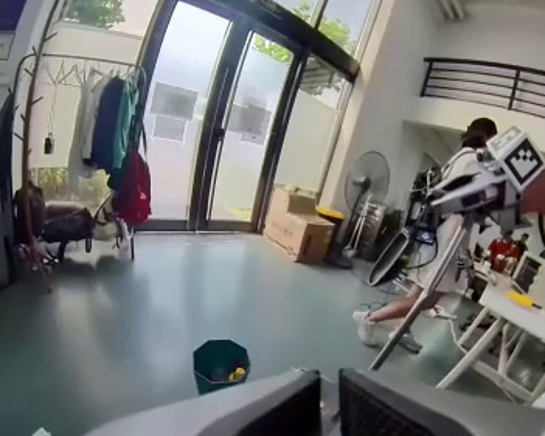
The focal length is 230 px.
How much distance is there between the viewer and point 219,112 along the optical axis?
2427 millimetres

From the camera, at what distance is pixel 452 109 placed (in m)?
2.909

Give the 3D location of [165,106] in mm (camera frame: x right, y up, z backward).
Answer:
(-1032, 1074, -2166)

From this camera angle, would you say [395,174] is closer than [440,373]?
No

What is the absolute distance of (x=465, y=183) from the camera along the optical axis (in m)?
0.319

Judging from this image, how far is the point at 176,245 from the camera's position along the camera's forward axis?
2312mm

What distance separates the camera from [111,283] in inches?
59.91

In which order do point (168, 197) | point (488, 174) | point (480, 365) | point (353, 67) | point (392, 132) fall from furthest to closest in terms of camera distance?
point (392, 132) → point (353, 67) → point (168, 197) → point (480, 365) → point (488, 174)

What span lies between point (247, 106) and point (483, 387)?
3383 mm

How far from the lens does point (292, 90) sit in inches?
107.26

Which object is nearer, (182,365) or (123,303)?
(182,365)

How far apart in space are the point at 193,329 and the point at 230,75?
237.7 centimetres

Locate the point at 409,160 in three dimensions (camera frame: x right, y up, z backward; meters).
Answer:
(2.512, 1.178, -3.948)

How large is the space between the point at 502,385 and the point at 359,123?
3.300 meters

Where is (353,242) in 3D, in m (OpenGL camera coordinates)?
(1.149, -0.339, -3.191)

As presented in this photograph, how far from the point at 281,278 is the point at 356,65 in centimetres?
312.0

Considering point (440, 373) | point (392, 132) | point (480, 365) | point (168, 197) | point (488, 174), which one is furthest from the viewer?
point (392, 132)

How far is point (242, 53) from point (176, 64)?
0.687 meters

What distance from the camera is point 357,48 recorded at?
3.023 metres

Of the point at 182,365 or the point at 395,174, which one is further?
the point at 395,174

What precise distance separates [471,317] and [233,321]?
8.289 ft

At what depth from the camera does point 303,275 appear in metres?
2.270

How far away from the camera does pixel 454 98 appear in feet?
9.679
